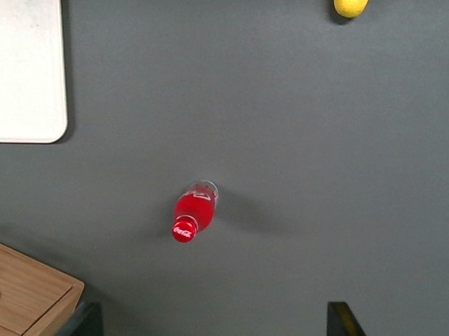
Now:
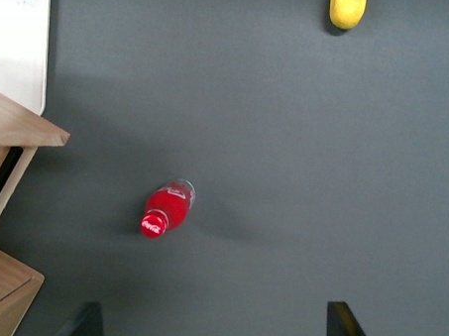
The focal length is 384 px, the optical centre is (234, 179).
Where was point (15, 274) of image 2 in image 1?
[58, 283]
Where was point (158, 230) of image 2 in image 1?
[189, 234]
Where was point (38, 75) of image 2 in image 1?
[57, 94]
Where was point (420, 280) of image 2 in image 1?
[445, 255]
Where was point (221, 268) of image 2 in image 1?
[250, 260]
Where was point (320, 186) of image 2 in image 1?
[339, 174]
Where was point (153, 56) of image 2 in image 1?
[165, 63]
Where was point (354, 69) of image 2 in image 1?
[363, 56]
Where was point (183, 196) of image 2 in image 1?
[208, 198]
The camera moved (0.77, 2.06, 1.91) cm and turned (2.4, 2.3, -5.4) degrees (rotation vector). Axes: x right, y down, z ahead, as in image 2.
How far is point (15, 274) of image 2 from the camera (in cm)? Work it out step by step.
Match in image 1: (58, 283)
Lens distortion: small
Corrected for the turn = (58, 283) rotated by (-2.4, -2.3, 5.4) degrees = (27, 284)
Disparity in x = 27 − 15 = 12 px
Pixels from centre = 27 − 234 = -207 px
Depth = (focal length × move right − pixels from centre × move ahead) / disparity = (384 × 0.77 − (-207) × 1.91) / 12 = (295.68 − (-395.37)) / 12 = 691.05 / 12 = 57.6 cm
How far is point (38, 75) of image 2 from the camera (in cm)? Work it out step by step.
Match in image 1: (57, 94)
Lens distortion: small
Corrected for the turn = (57, 94) rotated by (-2.4, -2.3, 5.4) degrees = (48, 92)
Disparity in y = 92 − 75 = 17 px
Pixels from centre = 92 − 179 = -87 px
Depth = (focal length × move down − pixels from centre × move ahead) / disparity = (384 × 2.06 − (-87) × 1.91) / 17 = (791.04 − (-166.17)) / 17 = 957.21 / 17 = 56.3 cm
